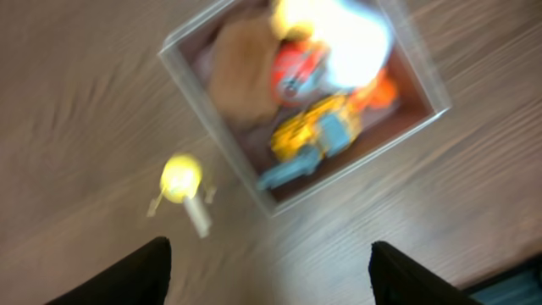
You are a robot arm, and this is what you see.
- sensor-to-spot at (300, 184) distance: 0.29 m
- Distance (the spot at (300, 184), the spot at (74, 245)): 0.34 m
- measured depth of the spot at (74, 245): 0.39 m
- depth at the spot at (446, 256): 0.38 m
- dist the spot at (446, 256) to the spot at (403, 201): 0.11 m
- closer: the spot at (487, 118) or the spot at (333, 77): The spot at (333, 77)
